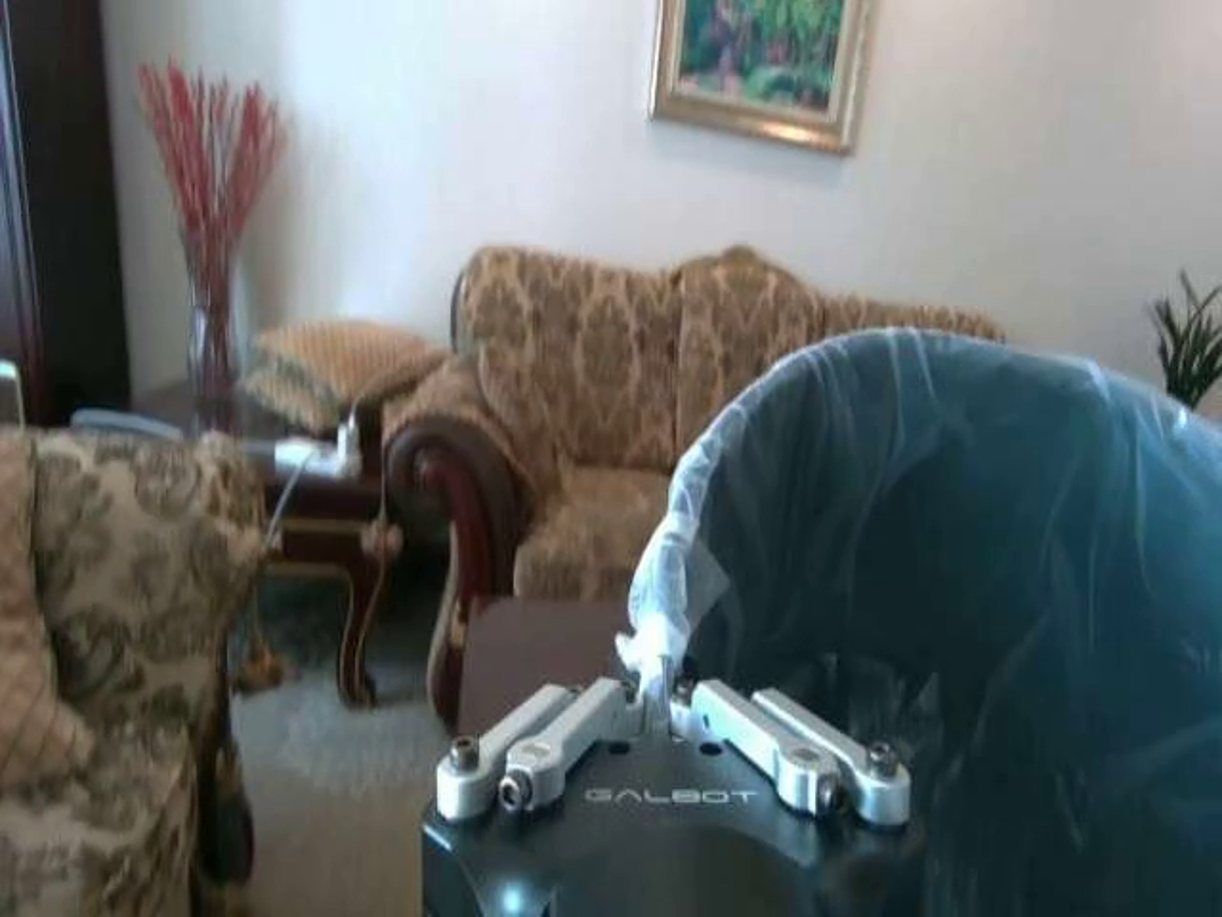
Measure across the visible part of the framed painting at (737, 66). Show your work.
True size ≈ 80.1 cm
Edges: (656, 59), (861, 77)
Apparent size = sqrt((861 - 656)^2 + (77 - 59)^2) = 206 px
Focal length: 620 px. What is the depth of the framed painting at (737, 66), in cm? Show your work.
Distance from the camera = focal length * true size / apparent size = 620 * 80.1 / 206 = 241.1 cm
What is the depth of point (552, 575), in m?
1.545
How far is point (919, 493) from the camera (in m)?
0.280
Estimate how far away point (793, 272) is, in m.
2.492
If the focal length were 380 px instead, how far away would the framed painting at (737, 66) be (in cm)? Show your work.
Distance from the camera = focal length * true size / apparent size = 380 * 80.1 / 206 = 147.8 cm
